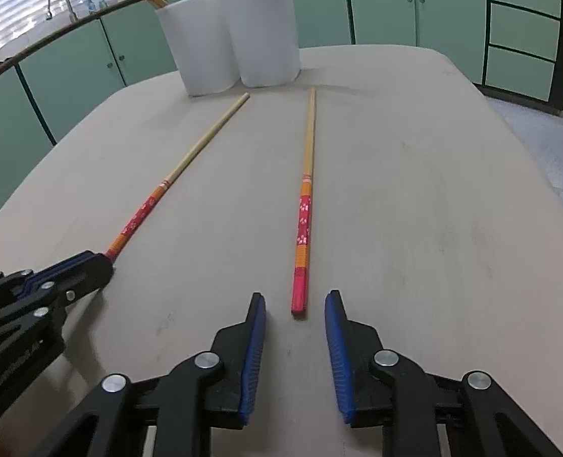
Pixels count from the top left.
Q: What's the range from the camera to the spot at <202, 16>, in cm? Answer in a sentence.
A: From where the picture was taken, the spot at <202, 16> is about 26.4 centimetres away.
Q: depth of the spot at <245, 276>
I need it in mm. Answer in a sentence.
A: Measured from the camera, the spot at <245, 276> is 145 millimetres away.
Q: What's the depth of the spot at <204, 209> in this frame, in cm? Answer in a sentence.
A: The spot at <204, 209> is at a depth of 18.6 centimetres.
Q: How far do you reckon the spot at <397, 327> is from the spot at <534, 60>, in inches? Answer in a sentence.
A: The real-world distance between the spot at <397, 327> and the spot at <534, 60> is approximately 65.2 inches.
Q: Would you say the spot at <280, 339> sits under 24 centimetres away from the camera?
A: yes
